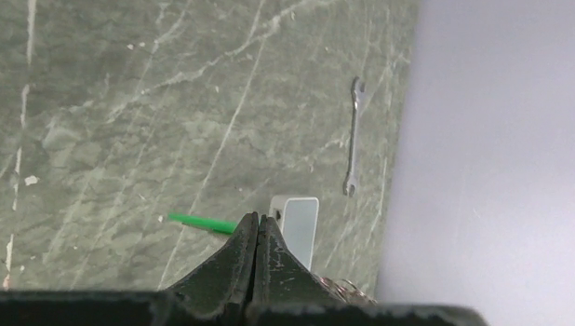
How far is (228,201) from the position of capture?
41.3cm

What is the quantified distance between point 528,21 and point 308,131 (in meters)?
0.45

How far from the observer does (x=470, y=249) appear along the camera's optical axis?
0.70m

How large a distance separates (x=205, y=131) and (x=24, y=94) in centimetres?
15.4

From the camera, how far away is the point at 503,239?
0.67 metres

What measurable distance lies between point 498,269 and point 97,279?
2.052 ft

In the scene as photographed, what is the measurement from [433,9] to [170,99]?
607 mm

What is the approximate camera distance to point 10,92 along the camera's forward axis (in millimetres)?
250

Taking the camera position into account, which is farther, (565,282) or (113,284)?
(565,282)

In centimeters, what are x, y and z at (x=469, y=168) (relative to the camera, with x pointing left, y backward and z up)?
(-31.8, -70.9, -0.9)

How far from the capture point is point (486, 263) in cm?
68.3

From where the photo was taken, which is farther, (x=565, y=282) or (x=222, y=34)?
(x=565, y=282)

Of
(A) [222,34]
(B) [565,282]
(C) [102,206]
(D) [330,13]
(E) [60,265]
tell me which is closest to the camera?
(E) [60,265]

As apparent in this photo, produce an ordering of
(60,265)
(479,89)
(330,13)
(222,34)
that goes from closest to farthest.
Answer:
(60,265) < (222,34) < (330,13) < (479,89)

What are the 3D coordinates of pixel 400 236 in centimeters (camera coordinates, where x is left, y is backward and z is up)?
(-21.8, -77.7, -14.2)

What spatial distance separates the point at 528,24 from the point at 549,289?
426 mm

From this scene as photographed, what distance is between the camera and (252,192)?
0.44 m

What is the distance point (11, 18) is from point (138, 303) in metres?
0.28

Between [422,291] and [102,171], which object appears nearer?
[102,171]

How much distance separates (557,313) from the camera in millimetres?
617

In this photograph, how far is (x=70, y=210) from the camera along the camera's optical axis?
0.942 feet

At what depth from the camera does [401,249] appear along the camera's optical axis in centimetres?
77.4

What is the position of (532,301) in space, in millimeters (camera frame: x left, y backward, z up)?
(-391, -638, -221)
